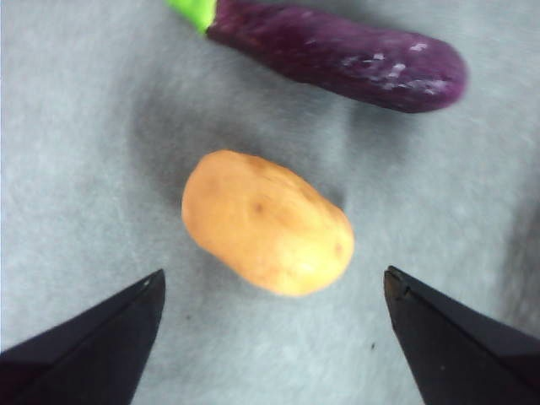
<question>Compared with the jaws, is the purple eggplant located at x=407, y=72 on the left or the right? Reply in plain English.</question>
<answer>With the gripper as reference, the purple eggplant located at x=407, y=72 sits to the right.</answer>
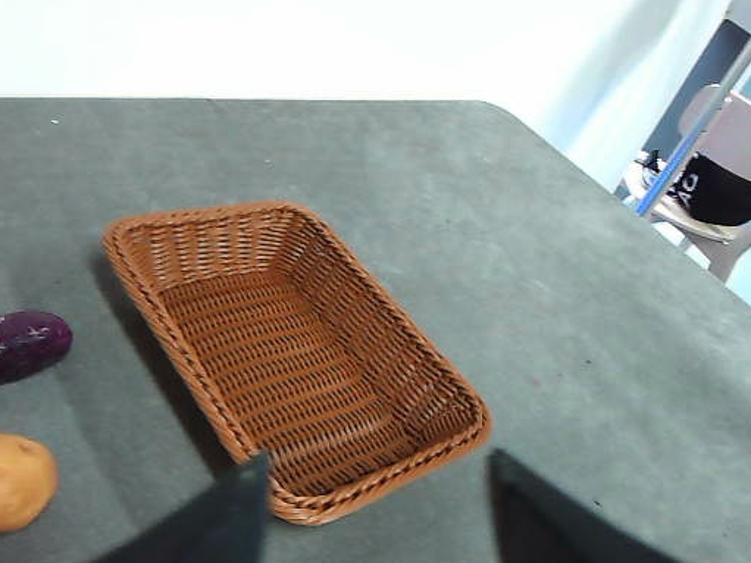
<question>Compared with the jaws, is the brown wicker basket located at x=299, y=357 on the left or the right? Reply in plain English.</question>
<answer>With the gripper as reference, the brown wicker basket located at x=299, y=357 sits to the left.</answer>
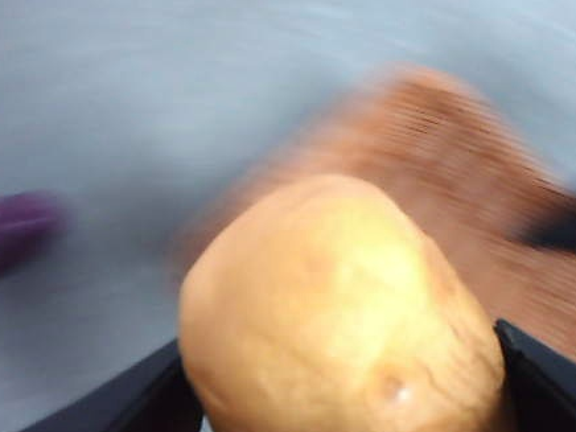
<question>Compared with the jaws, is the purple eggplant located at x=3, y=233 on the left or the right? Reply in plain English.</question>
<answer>With the gripper as reference, the purple eggplant located at x=3, y=233 sits to the left.</answer>
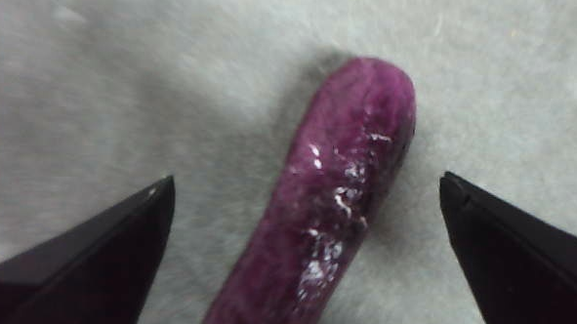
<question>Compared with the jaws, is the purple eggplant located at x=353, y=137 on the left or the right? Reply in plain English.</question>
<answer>With the gripper as reference, the purple eggplant located at x=353, y=137 sits to the right.</answer>
